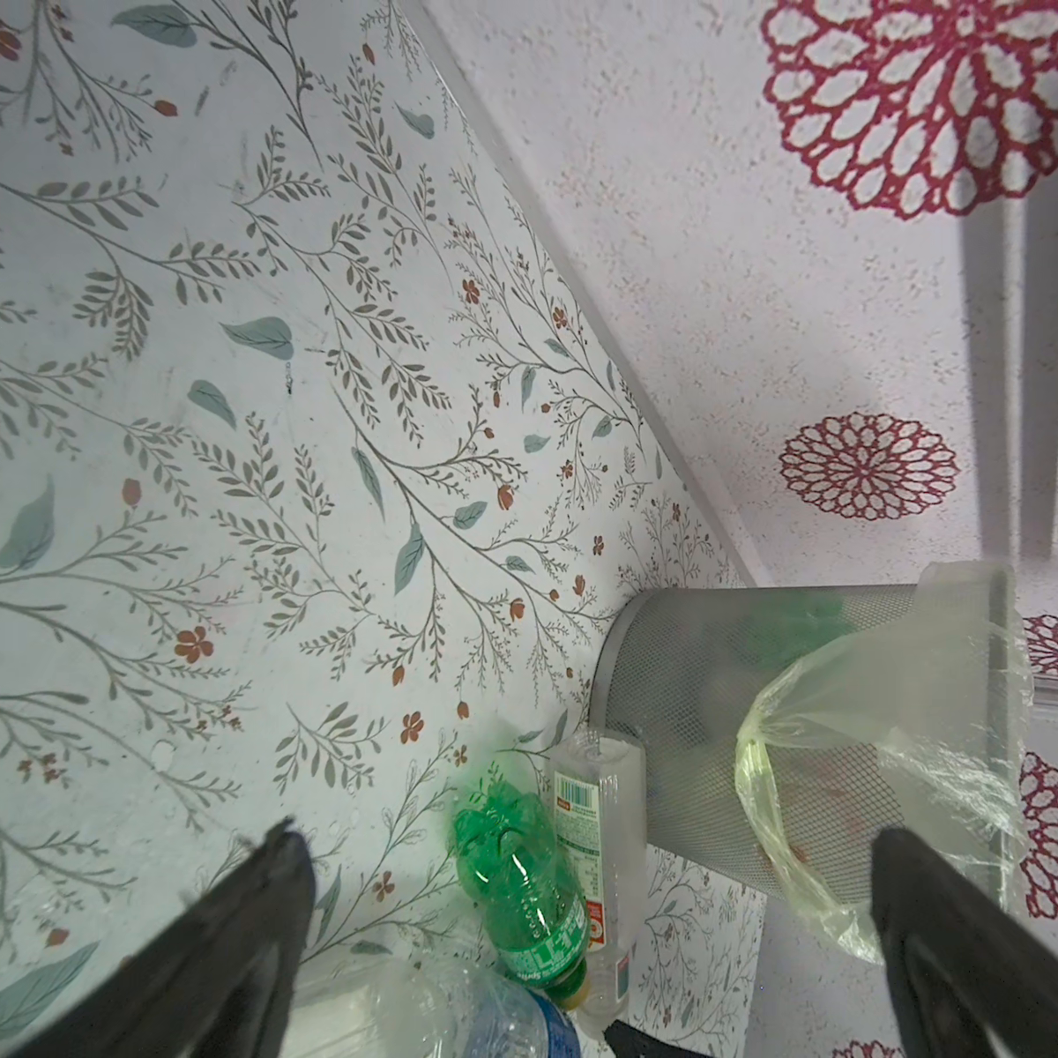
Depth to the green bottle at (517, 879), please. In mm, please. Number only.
347
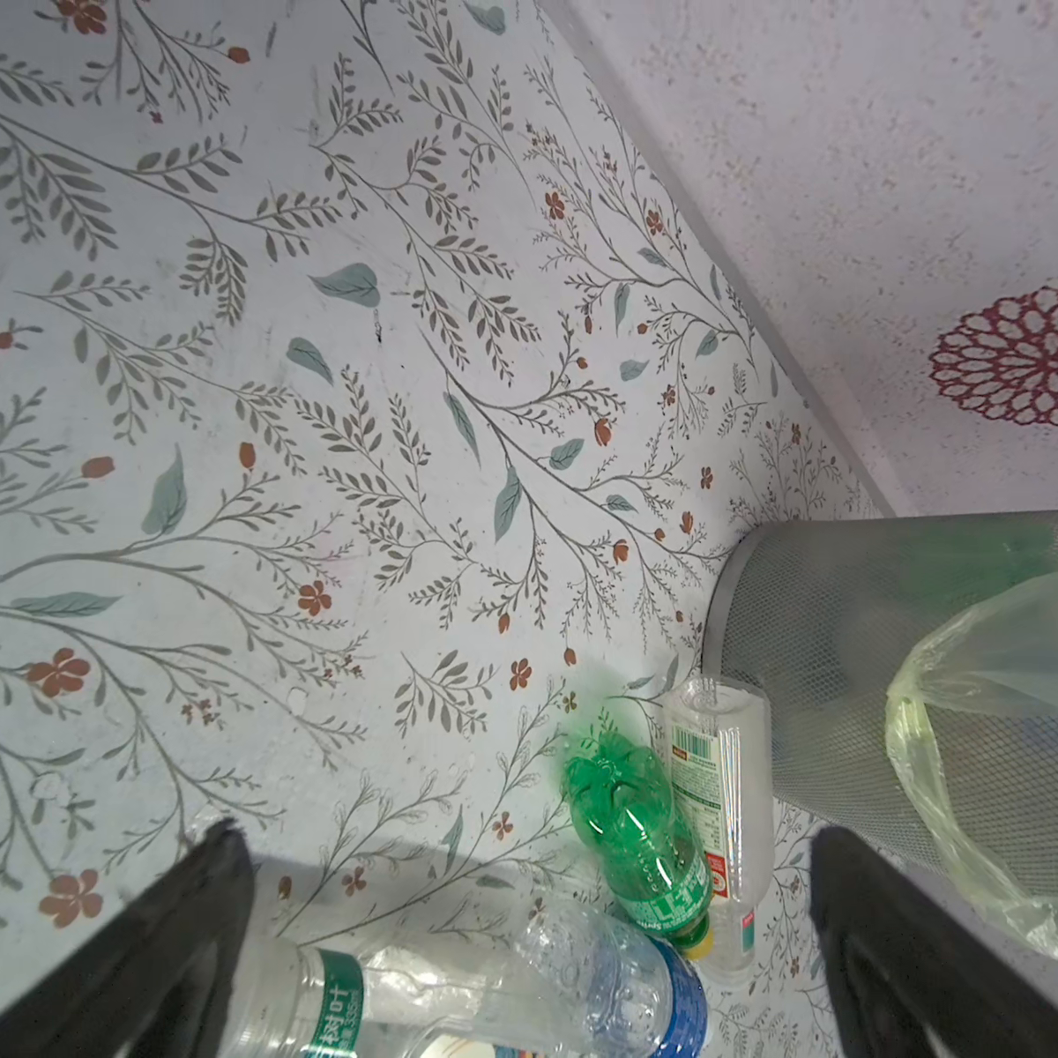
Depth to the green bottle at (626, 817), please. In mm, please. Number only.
327
